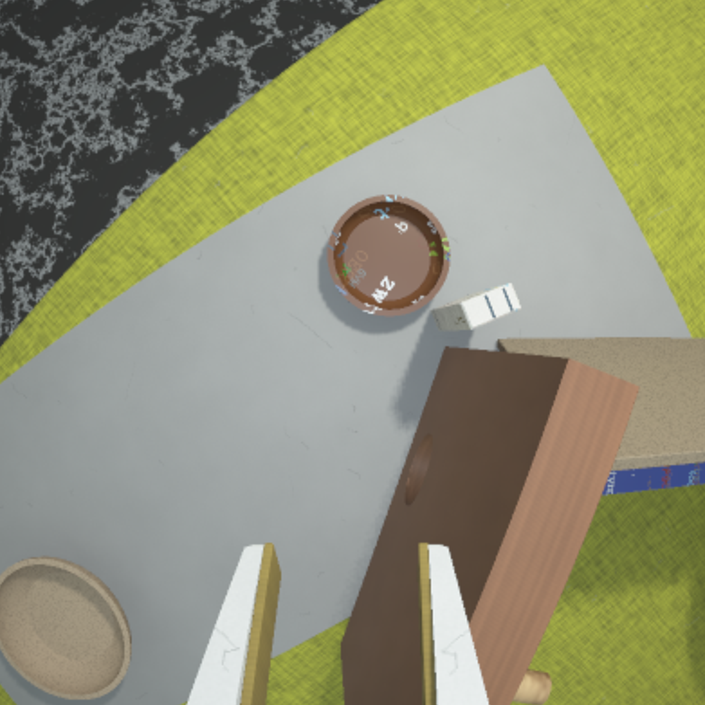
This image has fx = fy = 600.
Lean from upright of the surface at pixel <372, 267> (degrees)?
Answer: Approx. 90 degrees.
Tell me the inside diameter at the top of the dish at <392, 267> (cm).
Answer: Approx. 5.2 centimeters.
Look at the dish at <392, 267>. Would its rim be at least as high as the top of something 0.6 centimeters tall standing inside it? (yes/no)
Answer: Yes.
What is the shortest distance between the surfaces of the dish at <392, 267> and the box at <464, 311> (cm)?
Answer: Approx. 0.4 centimeters.
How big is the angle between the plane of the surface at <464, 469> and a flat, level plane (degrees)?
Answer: Approx. 90 degrees.
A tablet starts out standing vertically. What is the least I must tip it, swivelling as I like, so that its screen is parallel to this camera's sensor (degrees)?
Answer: Approx. 87 degrees.
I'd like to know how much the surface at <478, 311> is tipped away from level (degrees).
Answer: Approx. 1 degree.
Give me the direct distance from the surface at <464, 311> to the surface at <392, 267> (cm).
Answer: Approx. 7.2 centimeters.
